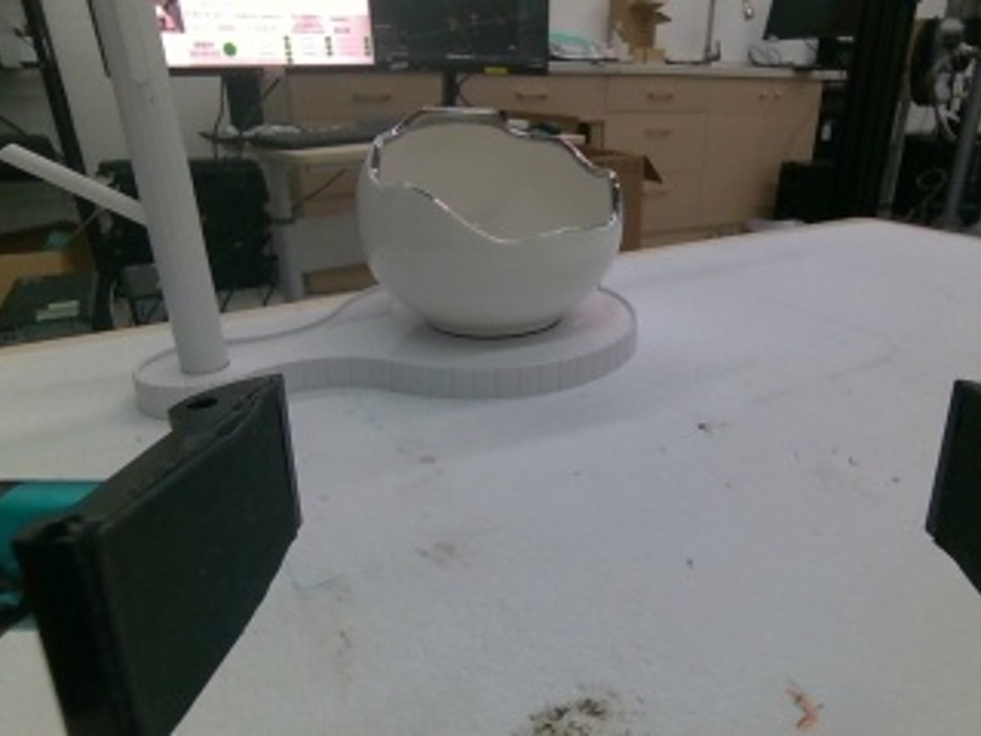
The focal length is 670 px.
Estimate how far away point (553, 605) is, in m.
0.19
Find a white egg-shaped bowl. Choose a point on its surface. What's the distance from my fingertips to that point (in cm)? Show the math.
Where the fingertips would meet: at (602, 412), depth ≈ 11.4 cm
White egg-shaped bowl: at (488, 207), depth ≈ 38.0 cm
Ahead = object depth - fingertip depth = 38.0 - 11.4 = 26.6 cm
Right of the fingertips ≈ -4.2 cm
Down from the fingertips ≈ -9.9 cm
Straight-line distance = sqrt(ahead^2 + right^2 + down^2) = sqrt(26.6^2 + (-4.2)^2 + (-9.9)^2) = 28.7 cm
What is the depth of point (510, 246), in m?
0.29
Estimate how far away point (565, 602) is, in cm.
18.7
